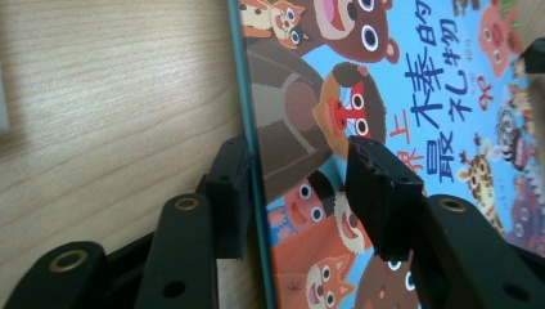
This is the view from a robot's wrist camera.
Q1. Farther one, the surface at <345, 17> or the surface at <133, 218>? Answer in a sentence.
A1. The surface at <345, 17> is the more distant one.

Q2. Check whether the distance from the camera to the surface at <276, 219> exceeds 13 cm. True or false?
A2. false

Q3. What distance is there between the surface at <157, 30> and the surface at <117, 139>? Tell me briefly.
A3. 4.2 cm or so.

